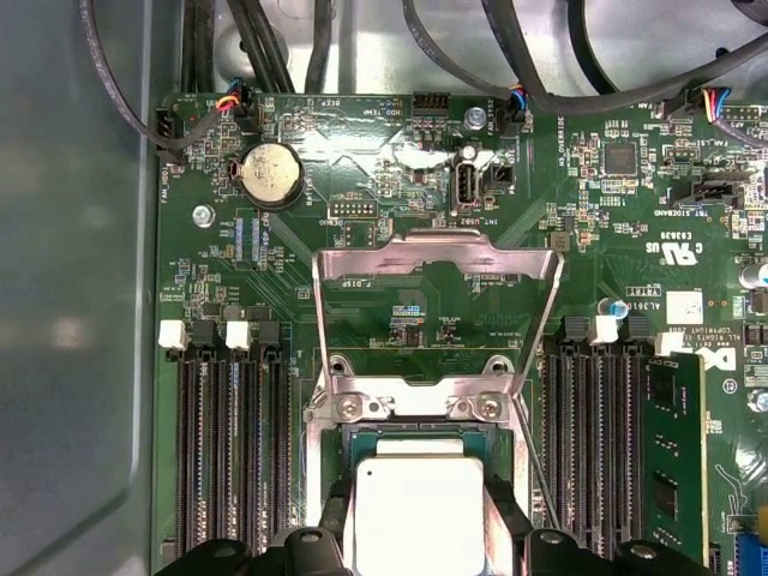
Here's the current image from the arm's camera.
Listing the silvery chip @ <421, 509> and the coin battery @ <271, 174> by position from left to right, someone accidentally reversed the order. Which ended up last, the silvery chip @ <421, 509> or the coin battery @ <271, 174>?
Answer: the coin battery
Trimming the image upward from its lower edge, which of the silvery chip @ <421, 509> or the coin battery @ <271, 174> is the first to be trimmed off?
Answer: the silvery chip
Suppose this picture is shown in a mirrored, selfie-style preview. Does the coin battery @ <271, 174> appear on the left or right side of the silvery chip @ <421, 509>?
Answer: right
